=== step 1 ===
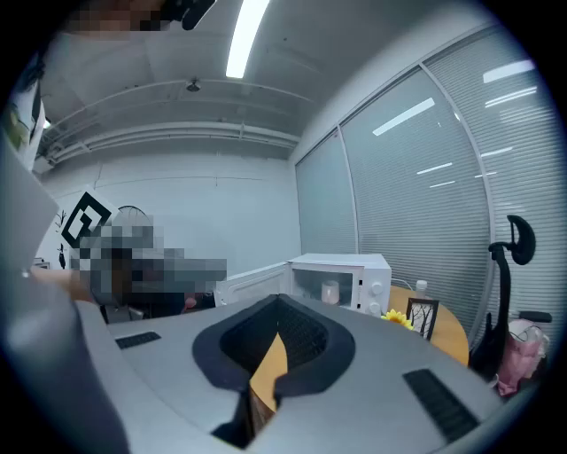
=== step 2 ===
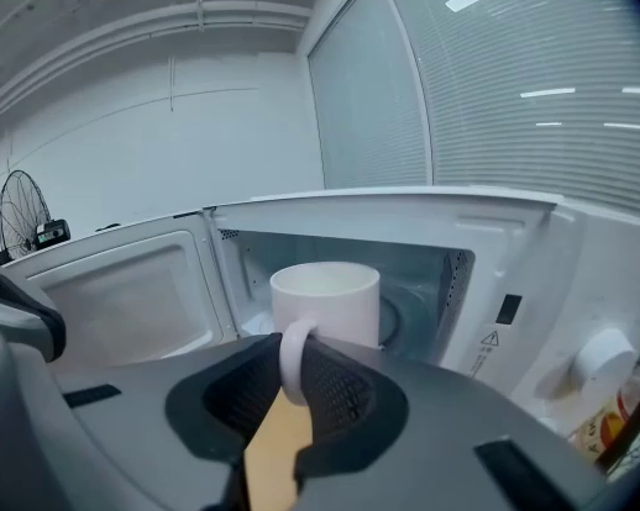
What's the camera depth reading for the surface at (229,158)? I'd say 1.42 m.
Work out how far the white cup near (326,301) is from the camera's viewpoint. Depth: 0.11 m.
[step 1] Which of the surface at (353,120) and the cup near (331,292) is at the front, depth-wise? The cup near (331,292) is in front.
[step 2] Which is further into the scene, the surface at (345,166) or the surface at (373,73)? The surface at (345,166) sits farther back.
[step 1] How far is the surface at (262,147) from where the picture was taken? 2.33 m, roughly.
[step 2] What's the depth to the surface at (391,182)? Close to 1.02 m.
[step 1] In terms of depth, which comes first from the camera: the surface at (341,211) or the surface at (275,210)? The surface at (341,211) is in front.
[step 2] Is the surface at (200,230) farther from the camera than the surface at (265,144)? no
